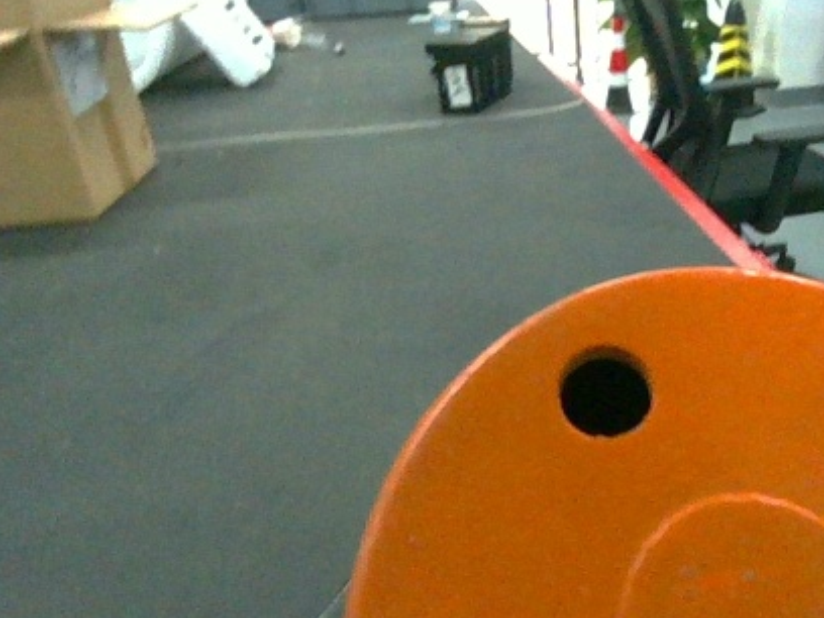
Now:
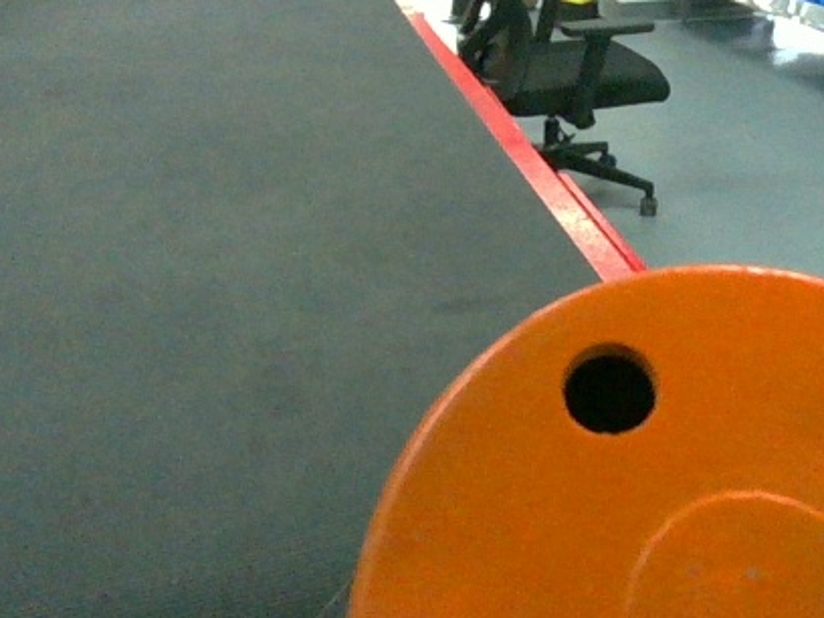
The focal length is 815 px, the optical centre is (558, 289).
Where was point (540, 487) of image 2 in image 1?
moved
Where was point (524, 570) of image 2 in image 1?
moved
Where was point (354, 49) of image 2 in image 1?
[598, 200]
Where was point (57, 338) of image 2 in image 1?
out of view
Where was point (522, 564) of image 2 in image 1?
moved
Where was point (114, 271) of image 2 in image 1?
hidden
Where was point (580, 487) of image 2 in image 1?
moved
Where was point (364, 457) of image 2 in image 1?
out of view
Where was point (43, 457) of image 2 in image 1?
out of view
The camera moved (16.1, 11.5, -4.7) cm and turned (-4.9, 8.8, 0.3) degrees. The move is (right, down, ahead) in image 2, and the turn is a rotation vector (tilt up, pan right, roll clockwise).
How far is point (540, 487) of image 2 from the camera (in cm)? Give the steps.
In image 1: it moved, so can't triangulate
Depth by eye ≈ 7.5 cm
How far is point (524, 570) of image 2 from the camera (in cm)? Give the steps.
In image 1: it moved, so can't triangulate
Depth by eye ≈ 7.2 cm
